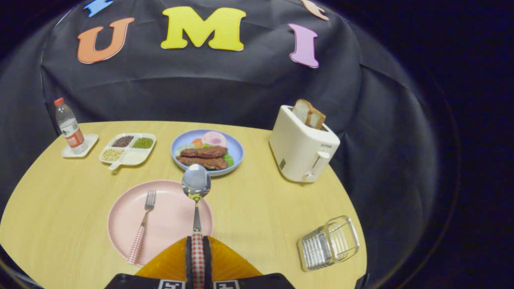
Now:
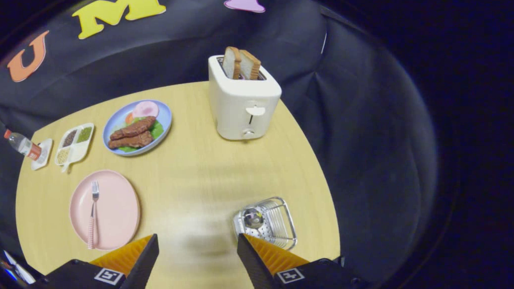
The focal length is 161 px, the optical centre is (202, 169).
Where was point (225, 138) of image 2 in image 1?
[287, 178]
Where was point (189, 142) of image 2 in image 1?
[256, 177]
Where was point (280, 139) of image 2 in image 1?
[324, 185]
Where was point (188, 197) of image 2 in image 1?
[258, 224]
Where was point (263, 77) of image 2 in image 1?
[325, 130]
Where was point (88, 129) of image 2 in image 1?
[148, 139]
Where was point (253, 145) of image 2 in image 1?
[308, 189]
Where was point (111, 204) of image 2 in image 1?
[170, 220]
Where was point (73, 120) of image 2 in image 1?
[127, 127]
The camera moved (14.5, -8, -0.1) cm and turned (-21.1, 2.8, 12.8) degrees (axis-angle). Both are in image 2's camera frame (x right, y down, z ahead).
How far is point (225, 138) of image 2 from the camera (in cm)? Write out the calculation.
Same point in image 1: (287, 178)
Lens distortion: too large to triangulate
Estimated depth ~ 38.6 cm
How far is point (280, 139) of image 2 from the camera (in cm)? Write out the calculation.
Same point in image 1: (324, 185)
Lens distortion: too large to triangulate
Estimated depth ~ 39.6 cm
